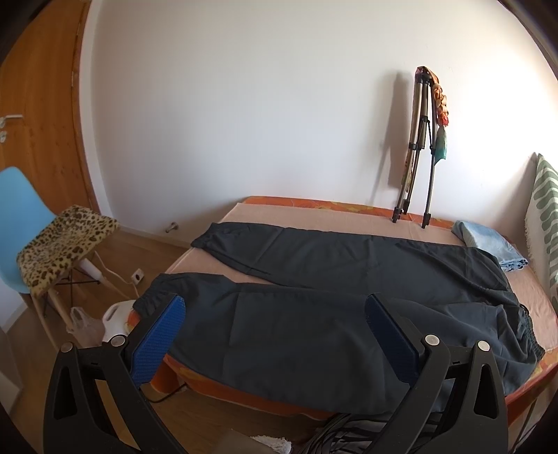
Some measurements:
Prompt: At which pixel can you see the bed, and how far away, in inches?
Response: <314, 217>, 25 inches

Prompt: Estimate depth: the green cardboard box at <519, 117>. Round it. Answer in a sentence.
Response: This image doesn't seem to have a green cardboard box in it.

